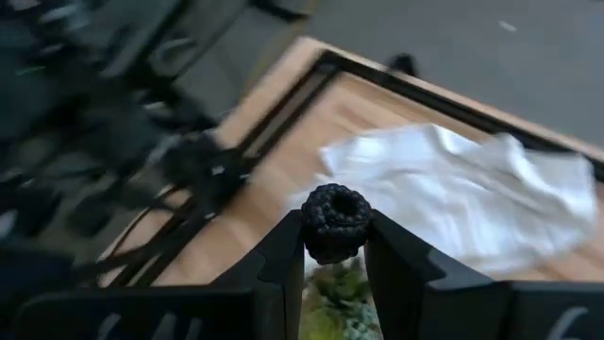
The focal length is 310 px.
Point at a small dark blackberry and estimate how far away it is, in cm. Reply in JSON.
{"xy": [336, 209], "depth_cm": 9.8}
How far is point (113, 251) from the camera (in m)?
0.72
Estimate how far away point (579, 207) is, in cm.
36.5
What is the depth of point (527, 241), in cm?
38.0
